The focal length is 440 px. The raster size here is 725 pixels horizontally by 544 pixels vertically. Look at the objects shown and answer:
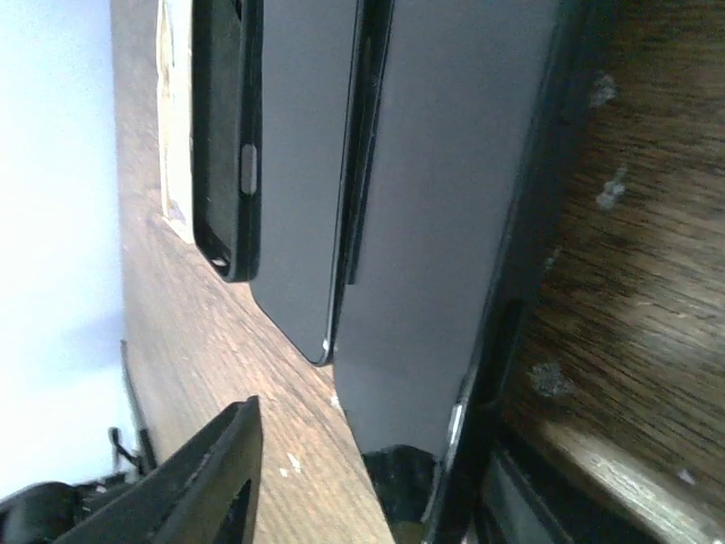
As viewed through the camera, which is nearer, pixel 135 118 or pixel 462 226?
pixel 462 226

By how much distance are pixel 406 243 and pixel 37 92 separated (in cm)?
66.2

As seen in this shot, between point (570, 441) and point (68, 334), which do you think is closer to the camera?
point (570, 441)

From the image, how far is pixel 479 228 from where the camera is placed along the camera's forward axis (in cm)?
7.8

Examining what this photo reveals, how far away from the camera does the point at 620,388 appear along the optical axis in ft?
0.243

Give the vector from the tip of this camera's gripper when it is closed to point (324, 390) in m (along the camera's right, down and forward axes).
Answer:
(-0.015, 0.009, 0.066)

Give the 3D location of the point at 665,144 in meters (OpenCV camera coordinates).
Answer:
(0.046, -0.019, 0.066)

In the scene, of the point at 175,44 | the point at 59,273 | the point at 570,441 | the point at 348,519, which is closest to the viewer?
the point at 570,441

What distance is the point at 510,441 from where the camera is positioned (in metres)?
0.076

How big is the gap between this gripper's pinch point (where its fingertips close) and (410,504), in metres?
0.018

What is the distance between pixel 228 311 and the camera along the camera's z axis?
24.5cm

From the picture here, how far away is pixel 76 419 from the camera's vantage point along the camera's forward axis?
0.737m

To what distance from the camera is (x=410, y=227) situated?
0.320 feet

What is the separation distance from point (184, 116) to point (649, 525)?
0.281 meters

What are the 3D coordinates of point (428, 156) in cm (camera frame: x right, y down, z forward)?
(1.4, -2.3, 9.0)

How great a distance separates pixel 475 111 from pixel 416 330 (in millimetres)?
46

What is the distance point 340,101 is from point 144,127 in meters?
0.354

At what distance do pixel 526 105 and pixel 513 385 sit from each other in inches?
2.18

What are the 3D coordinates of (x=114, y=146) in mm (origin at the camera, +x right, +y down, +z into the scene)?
(-351, -179, 628)

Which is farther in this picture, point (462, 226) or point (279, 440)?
point (279, 440)

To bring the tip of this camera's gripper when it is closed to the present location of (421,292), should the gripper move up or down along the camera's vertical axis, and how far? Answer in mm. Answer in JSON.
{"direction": "up", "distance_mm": 30}

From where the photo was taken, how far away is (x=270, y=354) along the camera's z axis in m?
0.200

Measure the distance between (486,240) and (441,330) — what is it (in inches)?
0.85

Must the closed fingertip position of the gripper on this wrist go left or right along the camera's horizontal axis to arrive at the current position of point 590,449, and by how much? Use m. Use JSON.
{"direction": "right", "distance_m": 0.040}

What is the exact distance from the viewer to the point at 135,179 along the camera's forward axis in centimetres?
47.1

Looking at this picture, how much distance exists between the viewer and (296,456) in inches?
7.33

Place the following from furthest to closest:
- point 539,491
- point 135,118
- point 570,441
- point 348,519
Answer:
point 135,118, point 348,519, point 570,441, point 539,491
